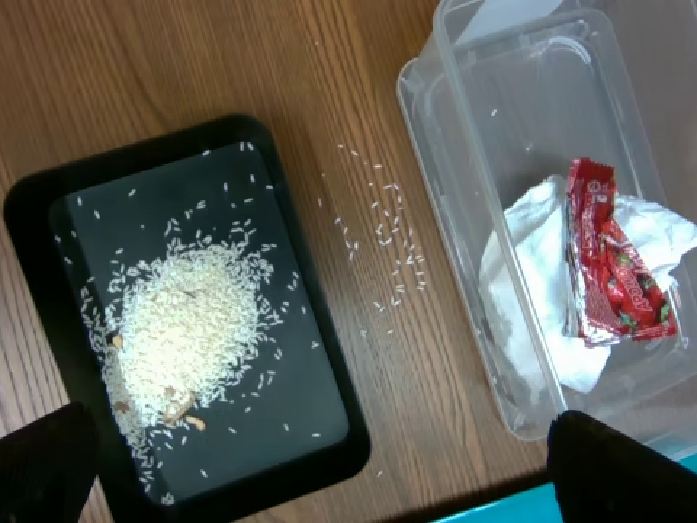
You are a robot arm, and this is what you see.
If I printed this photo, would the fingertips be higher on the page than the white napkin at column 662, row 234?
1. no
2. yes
1
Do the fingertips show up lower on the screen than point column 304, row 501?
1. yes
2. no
2
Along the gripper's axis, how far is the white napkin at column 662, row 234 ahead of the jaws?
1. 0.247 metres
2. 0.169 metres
1
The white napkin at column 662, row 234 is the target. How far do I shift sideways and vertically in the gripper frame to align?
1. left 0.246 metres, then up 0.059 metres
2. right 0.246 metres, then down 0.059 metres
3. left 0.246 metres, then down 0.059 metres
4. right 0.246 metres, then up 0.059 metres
2
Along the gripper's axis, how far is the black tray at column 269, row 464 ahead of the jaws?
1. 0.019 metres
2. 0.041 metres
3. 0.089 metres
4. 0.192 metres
4
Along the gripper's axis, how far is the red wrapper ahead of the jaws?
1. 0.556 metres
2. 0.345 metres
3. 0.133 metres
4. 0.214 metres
4
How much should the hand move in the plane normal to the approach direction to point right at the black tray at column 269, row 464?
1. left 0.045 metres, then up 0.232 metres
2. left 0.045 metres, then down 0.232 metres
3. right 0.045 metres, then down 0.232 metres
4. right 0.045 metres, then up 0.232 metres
2
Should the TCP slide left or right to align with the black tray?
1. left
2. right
1
